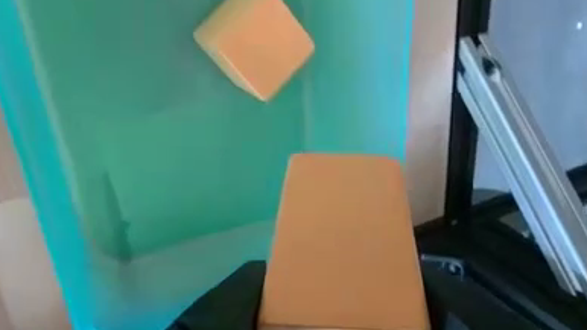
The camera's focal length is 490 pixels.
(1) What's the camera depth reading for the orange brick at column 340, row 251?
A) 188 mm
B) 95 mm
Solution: B)
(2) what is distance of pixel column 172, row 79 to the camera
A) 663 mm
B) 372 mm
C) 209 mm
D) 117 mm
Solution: C)
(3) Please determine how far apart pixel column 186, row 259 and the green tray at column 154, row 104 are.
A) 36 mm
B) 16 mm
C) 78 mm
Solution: C)
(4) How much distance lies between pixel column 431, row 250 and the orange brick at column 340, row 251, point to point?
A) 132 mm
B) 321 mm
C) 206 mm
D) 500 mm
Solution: C)
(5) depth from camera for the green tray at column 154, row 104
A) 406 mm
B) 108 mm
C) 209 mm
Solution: C)
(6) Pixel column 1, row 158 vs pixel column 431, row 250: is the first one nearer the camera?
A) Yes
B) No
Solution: A)
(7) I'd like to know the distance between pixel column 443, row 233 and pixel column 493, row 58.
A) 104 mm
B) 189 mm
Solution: A)
